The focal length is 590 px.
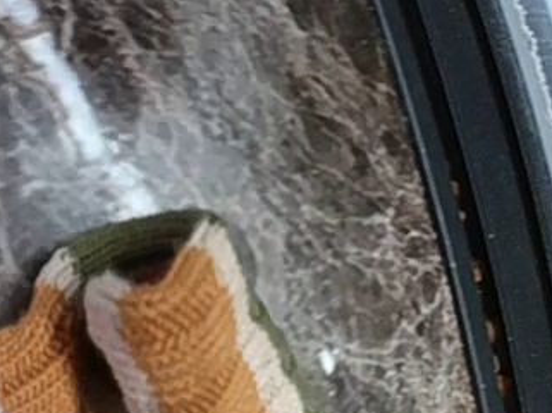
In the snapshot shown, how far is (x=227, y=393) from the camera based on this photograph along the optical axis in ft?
0.245

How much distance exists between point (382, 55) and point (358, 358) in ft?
0.235

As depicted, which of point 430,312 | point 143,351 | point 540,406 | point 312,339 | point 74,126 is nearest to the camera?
point 143,351

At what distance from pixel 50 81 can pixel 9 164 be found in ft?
0.053

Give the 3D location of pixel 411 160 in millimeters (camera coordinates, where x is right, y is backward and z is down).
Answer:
(33, -140, -11)

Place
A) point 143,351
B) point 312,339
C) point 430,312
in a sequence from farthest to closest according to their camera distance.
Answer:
point 430,312 → point 312,339 → point 143,351

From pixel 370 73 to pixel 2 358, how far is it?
0.103 meters

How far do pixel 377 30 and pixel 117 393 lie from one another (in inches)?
4.07

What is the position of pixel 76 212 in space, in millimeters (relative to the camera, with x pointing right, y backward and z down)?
(-33, -95, 1)

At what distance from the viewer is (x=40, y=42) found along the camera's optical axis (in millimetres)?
94

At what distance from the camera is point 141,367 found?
0.070m

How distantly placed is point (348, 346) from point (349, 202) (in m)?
0.031

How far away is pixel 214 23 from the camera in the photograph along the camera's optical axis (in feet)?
0.373

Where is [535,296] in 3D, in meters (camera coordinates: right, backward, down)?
(0.078, -0.165, 0.028)

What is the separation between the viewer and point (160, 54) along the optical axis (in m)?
0.106

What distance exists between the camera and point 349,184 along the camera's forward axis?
0.421ft

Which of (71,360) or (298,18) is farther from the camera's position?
(298,18)

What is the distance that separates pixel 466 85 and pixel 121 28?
0.321ft

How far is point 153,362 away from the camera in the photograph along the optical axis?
0.229 feet

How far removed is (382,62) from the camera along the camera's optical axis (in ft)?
0.456

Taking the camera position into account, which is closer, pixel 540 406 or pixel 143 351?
pixel 143 351

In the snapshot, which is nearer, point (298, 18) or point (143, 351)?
point (143, 351)

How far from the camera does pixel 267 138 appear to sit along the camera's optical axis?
118 mm
